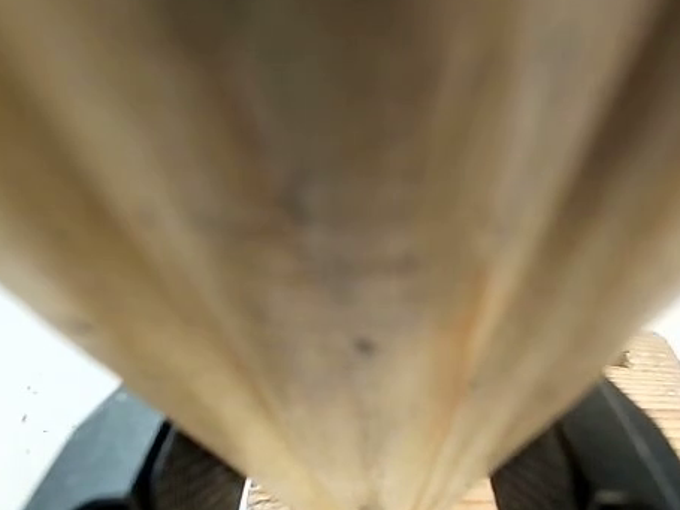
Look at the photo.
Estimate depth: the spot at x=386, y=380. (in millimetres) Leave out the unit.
55
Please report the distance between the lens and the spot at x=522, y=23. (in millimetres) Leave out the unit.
34
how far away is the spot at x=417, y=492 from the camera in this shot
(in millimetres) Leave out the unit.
73
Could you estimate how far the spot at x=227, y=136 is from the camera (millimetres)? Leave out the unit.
39
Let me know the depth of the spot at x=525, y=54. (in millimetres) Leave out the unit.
35
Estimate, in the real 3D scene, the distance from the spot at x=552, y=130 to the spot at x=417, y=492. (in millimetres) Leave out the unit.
61
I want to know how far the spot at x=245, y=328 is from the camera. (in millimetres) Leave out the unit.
50
